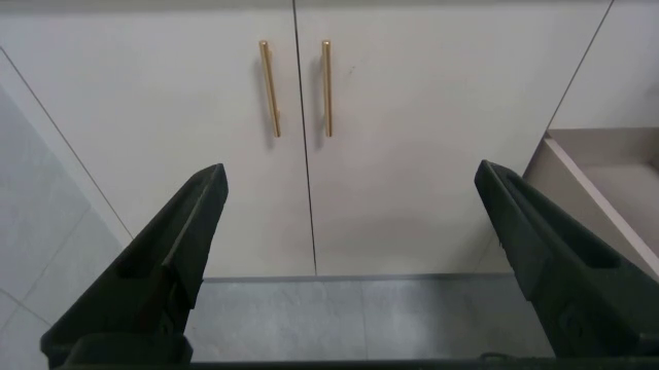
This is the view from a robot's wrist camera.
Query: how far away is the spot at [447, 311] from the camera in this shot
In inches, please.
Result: 35 inches
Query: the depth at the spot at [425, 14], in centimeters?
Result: 43 centimeters
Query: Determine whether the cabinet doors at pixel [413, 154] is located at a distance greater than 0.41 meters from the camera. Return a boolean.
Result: True
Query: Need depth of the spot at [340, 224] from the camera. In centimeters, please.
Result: 71 centimeters
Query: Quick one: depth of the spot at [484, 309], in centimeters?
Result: 89 centimeters
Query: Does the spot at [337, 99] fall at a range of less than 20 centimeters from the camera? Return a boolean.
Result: False
